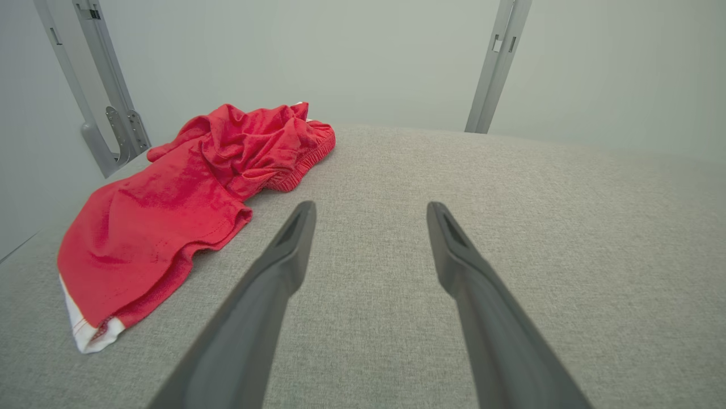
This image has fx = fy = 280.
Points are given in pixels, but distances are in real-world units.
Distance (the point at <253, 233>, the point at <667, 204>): 46.2 centimeters.
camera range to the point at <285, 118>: 29.9 centimeters.
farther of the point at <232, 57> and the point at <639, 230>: The point at <232, 57>.
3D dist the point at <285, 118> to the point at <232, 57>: 44.9 centimeters.
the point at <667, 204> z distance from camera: 31.0 centimeters.
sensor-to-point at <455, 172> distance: 32.5 centimeters.
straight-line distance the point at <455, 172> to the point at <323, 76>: 45.1 centimeters.
